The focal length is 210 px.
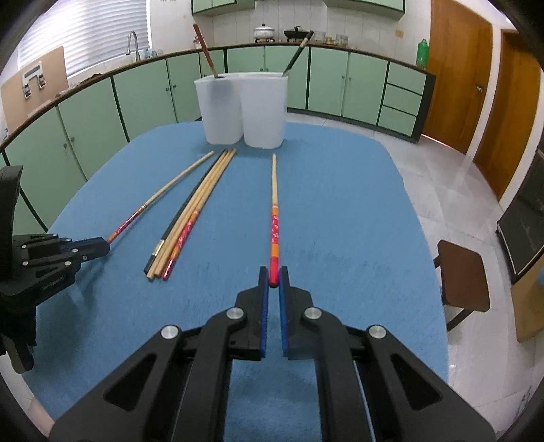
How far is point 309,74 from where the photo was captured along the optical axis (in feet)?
5.274

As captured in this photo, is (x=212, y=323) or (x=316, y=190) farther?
(x=316, y=190)

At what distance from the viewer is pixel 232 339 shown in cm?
6.5

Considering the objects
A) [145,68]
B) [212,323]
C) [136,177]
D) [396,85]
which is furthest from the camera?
[396,85]

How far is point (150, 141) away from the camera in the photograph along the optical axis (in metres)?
0.390

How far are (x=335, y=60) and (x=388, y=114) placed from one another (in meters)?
0.703

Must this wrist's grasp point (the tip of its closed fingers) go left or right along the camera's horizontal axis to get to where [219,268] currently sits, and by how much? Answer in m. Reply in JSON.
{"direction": "left", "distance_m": 0.049}

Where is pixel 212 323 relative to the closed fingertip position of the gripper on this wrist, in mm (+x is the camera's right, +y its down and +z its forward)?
(-24, 1, -60)

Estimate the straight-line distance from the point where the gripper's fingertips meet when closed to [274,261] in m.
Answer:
0.014

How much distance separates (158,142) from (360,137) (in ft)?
1.424

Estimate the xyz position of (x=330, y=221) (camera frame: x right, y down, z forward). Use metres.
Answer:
(0.063, -0.002, 0.223)

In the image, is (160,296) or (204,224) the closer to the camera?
(160,296)

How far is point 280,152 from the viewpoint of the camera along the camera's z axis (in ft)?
1.071

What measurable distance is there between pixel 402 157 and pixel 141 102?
6.734 feet

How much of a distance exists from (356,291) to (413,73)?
2.042 metres

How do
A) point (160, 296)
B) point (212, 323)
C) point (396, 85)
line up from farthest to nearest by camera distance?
point (396, 85), point (160, 296), point (212, 323)

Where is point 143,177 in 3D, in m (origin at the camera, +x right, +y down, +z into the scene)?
(-0.211, -0.074, 0.288)

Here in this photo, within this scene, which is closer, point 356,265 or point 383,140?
point 356,265

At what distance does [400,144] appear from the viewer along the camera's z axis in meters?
1.572

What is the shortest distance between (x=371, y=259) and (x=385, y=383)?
16.3cm

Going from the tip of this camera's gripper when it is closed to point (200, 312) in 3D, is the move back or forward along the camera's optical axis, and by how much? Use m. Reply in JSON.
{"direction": "forward", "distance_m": 0.024}

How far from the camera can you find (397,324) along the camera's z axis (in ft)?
0.464

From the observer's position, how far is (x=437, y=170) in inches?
51.72

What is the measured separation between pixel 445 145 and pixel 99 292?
301.8 centimetres

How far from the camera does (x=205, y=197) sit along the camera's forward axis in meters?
0.244

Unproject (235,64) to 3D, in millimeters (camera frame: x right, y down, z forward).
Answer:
(-406, -1708, 1749)

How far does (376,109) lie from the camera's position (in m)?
1.581
